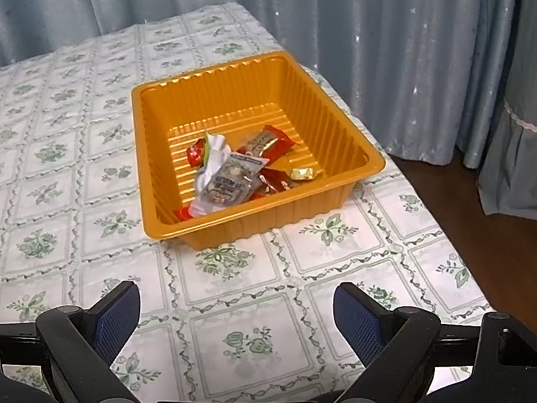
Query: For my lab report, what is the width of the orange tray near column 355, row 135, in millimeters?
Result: Roughly 216 mm.
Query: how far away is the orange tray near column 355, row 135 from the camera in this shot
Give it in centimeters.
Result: Approximately 38.4 cm.
